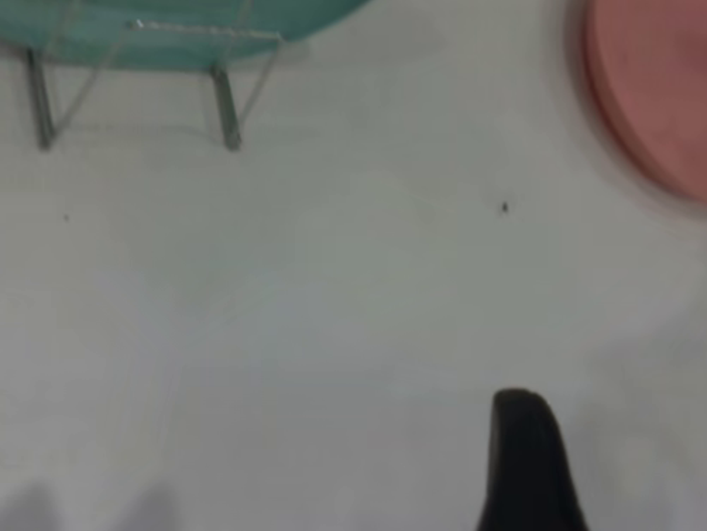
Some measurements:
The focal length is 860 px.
Q: What's nearer the camera in this picture, the rack at (227, 112) or the plate at (702, 62)? Use a full sentence.
A: Of the rack at (227, 112) and the plate at (702, 62), the camera is closer to the rack.
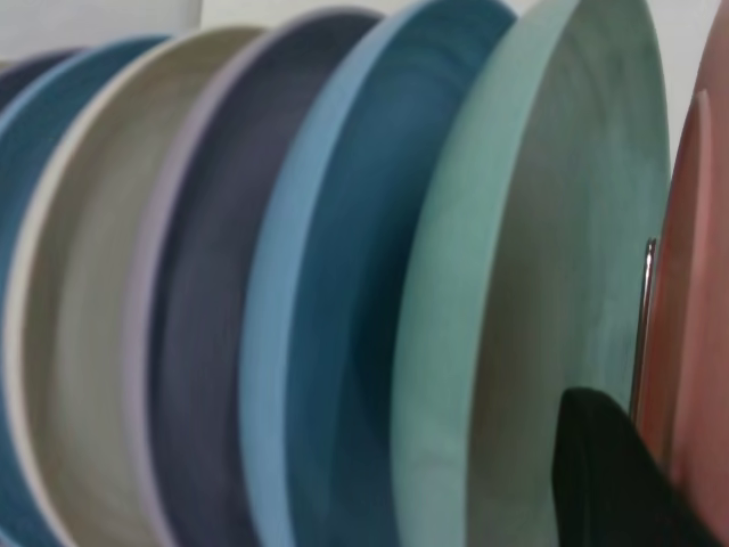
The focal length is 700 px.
Q: What's nearer the camera in this picture, point (620, 442) or point (655, 529)? Use a full sentence.
A: Of point (620, 442) and point (655, 529), the camera is closer to point (655, 529).
